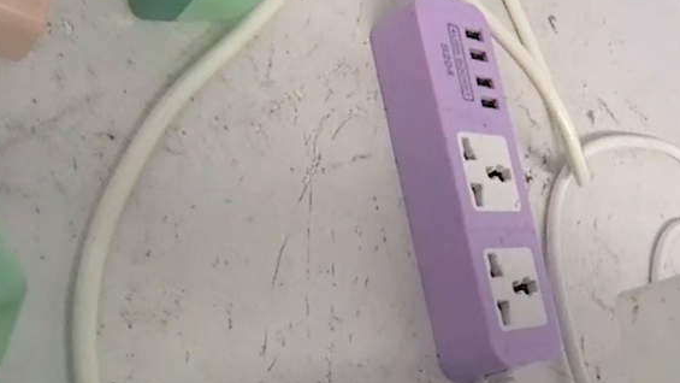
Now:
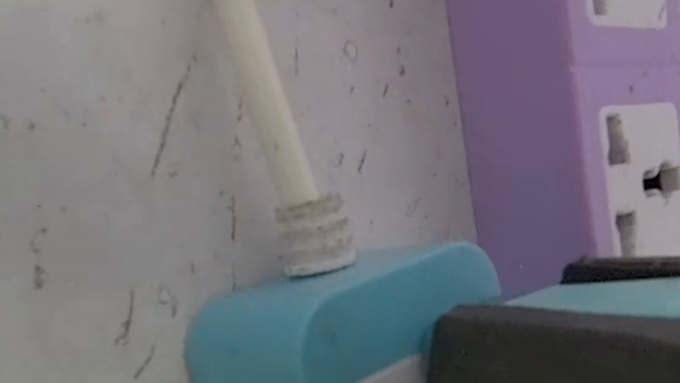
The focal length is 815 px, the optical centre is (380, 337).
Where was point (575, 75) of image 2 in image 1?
[468, 234]
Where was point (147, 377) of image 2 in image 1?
[273, 372]
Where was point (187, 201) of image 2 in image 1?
[287, 296]
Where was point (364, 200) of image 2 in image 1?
[368, 300]
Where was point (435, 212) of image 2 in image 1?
[405, 308]
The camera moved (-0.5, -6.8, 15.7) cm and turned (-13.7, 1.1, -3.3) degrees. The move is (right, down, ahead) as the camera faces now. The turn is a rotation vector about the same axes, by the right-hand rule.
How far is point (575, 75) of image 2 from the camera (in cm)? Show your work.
In image 1: (468, 234)
Lens distortion: small, but non-square pixels can throw off triangulation
Depth by eye ≈ 16.7 cm
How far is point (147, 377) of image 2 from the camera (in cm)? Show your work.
In image 1: (273, 372)
Lens distortion: small
With the camera's turn undone = (273, 372) rotated by (13.7, -1.1, 3.3) degrees = (259, 168)
Shift in y = 168 - 377 = -209 px
Pixels from centre = 168 - 337 = -169 px
Depth = (focal length * move down - pixels from centre * move ahead) / shift = (815 * (-6.8) - (-169) * 15.7) / (-209) = (-5542 - (-2653.3)) / (-209) = -2888.7 / (-209) = 13.8 cm
